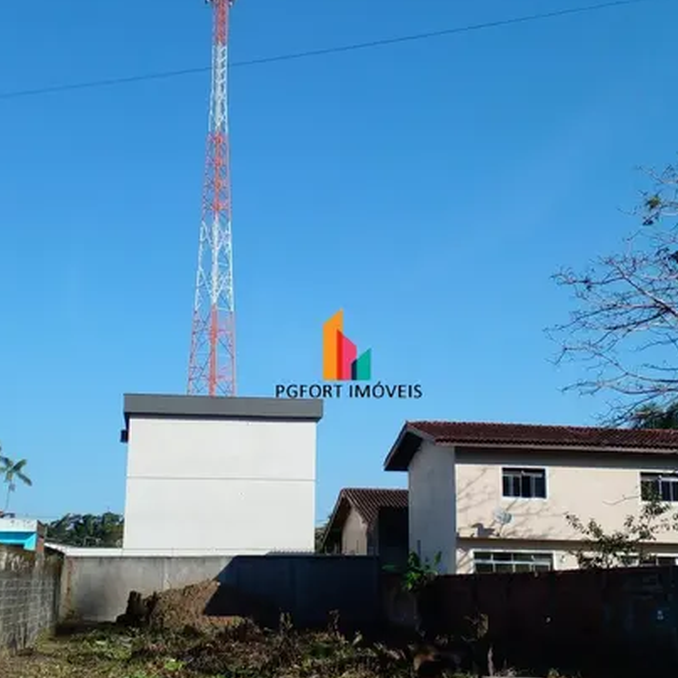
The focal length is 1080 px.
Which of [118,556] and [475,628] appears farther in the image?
[118,556]

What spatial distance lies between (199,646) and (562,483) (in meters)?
14.7

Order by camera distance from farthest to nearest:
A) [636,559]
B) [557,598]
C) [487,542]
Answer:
[487,542] > [636,559] > [557,598]

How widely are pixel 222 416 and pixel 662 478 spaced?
16634 millimetres

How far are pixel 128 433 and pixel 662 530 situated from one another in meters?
20.0

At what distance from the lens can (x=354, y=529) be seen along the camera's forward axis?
45.2 m

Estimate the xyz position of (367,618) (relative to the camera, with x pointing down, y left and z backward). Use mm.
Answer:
(8465, -867, -32508)

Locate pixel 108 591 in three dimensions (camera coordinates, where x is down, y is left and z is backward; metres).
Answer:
(7.77, 7.09, -33.12)

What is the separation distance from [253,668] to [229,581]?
53.0 feet

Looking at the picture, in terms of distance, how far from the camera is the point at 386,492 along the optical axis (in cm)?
4337

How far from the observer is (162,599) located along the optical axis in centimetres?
2792

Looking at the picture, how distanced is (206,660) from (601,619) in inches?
254

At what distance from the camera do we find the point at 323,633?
22.5 meters

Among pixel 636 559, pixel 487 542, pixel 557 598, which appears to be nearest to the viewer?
pixel 557 598

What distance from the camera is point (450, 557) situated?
3056 centimetres

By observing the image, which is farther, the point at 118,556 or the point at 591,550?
the point at 118,556

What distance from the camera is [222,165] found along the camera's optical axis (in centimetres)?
3712

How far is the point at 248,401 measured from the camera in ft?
133

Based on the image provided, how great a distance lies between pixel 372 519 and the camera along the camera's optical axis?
134ft

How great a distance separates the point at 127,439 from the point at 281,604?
1209cm

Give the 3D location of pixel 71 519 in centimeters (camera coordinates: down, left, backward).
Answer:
(1316, 1952, -7863)

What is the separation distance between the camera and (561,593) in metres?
18.2

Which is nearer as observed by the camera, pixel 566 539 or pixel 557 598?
pixel 557 598
